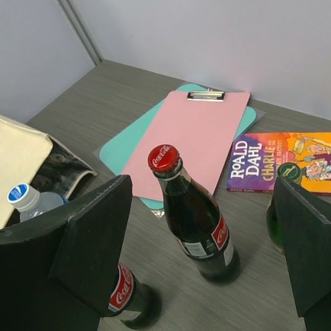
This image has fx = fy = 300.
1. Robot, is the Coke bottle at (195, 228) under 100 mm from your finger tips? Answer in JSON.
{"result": false}
